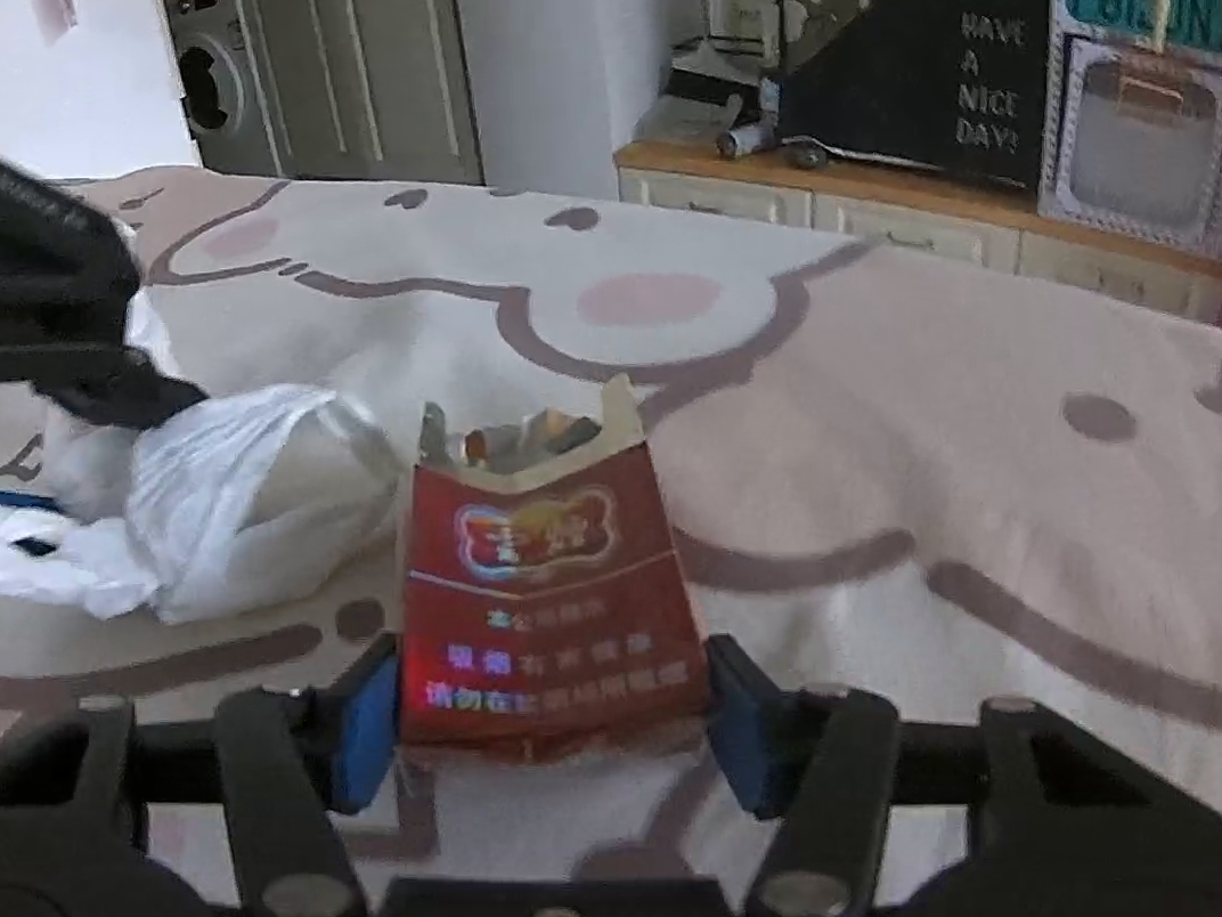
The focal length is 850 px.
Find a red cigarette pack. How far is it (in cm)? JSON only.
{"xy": [545, 587], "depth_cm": 13.7}
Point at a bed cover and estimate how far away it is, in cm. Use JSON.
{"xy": [1000, 473], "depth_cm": 20.6}
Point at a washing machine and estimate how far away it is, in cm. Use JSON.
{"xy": [214, 74], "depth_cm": 262.7}
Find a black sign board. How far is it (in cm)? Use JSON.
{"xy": [920, 74], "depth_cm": 155.7}
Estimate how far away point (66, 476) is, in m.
0.191
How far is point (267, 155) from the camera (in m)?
2.714
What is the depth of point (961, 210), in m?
1.597
